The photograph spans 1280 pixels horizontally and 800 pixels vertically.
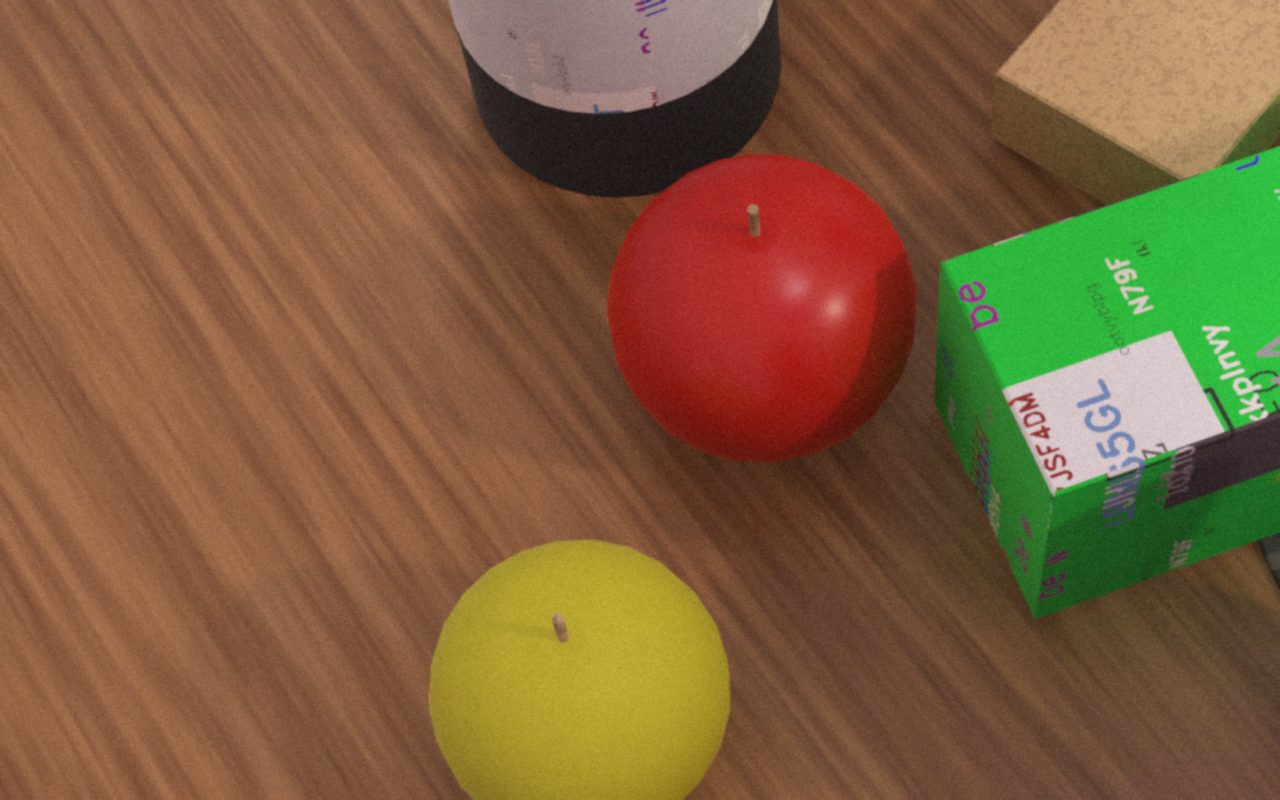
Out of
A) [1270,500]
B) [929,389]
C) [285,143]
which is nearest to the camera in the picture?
[1270,500]

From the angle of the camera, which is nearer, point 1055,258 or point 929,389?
point 1055,258

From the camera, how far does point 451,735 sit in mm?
515

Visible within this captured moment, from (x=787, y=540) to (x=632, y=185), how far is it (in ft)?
0.370

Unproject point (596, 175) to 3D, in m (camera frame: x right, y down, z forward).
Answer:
(-0.012, -0.061, 0.627)

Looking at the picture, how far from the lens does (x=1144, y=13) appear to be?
0.610 metres

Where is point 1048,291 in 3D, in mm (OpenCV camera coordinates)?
(93, -25, 527)

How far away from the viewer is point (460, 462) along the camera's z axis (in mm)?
601

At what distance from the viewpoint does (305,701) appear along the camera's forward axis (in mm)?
573

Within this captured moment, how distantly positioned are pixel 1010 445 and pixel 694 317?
7.9cm

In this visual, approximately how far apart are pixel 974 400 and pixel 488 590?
12.4 centimetres

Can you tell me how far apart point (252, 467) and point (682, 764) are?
0.159 meters

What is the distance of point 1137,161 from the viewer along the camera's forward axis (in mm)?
592

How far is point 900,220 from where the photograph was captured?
24.55 inches

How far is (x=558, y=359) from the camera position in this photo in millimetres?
613

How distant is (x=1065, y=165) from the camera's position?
61.6 cm

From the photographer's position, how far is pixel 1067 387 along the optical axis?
51.5cm

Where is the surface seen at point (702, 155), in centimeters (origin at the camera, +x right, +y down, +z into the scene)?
(1.7, -6.7, 62.8)

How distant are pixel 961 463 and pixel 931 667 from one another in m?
0.056

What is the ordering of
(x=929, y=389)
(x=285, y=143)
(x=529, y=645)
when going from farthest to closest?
(x=285, y=143), (x=929, y=389), (x=529, y=645)

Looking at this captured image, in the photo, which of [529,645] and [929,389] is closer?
[529,645]

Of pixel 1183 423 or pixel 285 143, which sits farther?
pixel 285 143

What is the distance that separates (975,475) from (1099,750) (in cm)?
7.4
